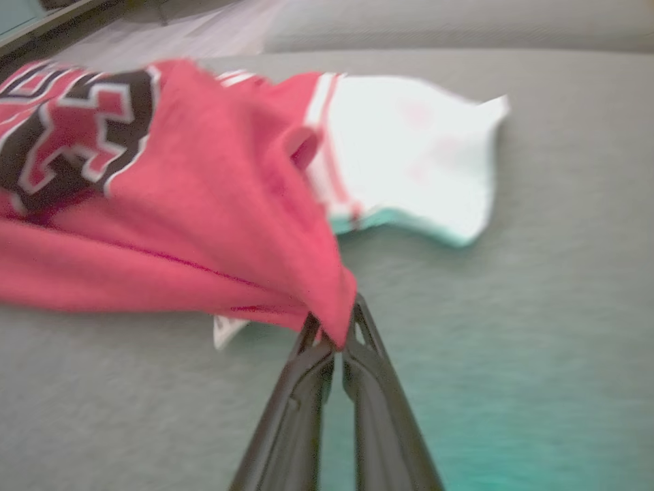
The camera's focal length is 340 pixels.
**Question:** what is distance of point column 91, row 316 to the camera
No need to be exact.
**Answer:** Approx. 16 cm.

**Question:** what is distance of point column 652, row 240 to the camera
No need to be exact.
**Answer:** Approx. 15 cm.

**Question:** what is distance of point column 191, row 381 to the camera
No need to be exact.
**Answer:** Approx. 14 cm.

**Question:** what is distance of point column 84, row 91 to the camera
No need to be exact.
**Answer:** Approx. 15 cm.

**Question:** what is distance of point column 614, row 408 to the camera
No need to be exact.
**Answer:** Approx. 12 cm.

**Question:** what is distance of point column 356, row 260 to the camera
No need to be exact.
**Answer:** Approx. 16 cm.

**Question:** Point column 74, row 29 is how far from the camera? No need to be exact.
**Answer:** Approx. 194 cm.

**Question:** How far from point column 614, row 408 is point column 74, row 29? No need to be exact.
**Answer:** Approx. 275 cm.

